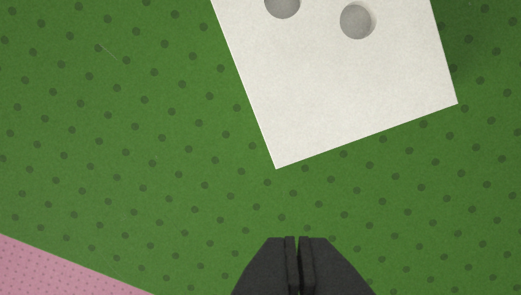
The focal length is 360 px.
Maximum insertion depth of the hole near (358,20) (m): 0.009
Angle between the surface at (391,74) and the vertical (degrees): 90
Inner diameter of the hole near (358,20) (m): 0.015
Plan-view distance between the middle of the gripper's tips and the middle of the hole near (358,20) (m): 0.070
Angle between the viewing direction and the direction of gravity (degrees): 12
